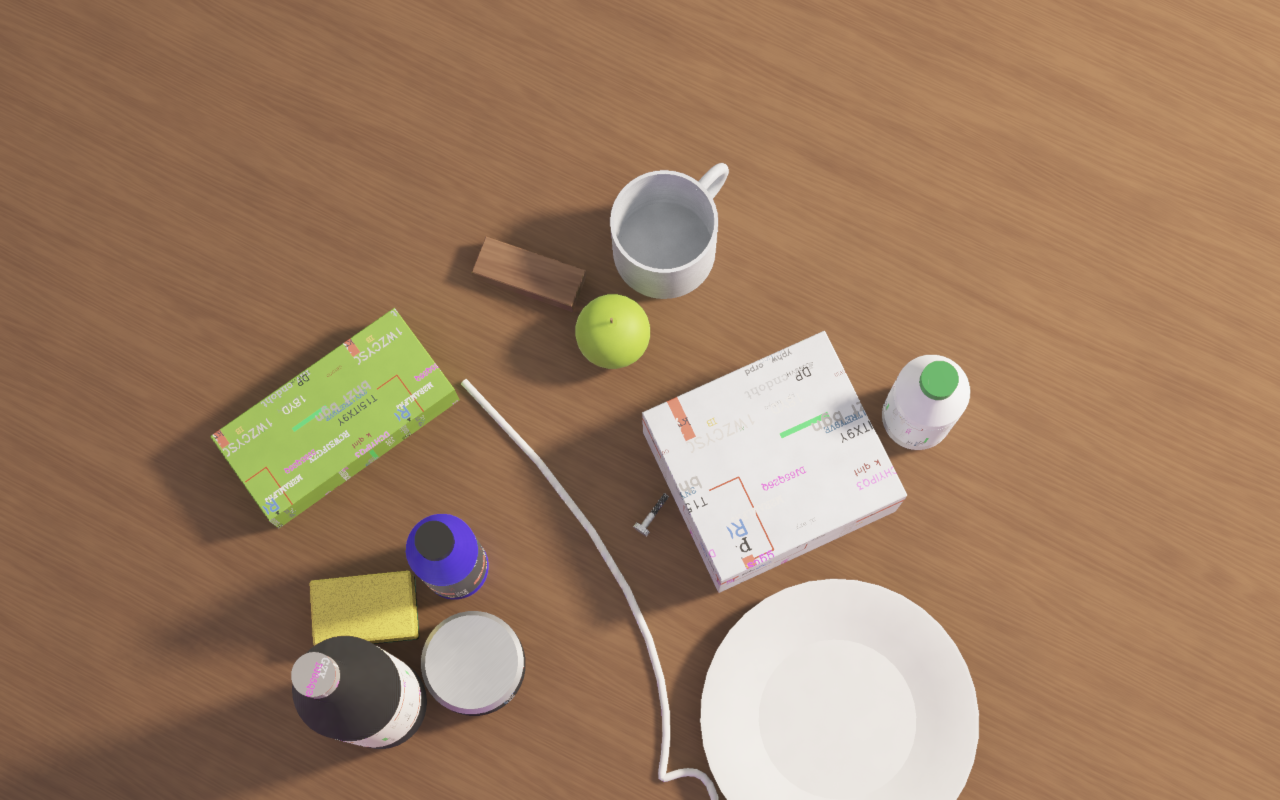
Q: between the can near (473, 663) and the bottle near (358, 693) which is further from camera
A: The can.
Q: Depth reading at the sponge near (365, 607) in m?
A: 1.48 metres.
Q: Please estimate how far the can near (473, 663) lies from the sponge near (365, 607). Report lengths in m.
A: 0.10 metres.
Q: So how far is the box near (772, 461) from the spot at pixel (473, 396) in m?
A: 0.28 metres.
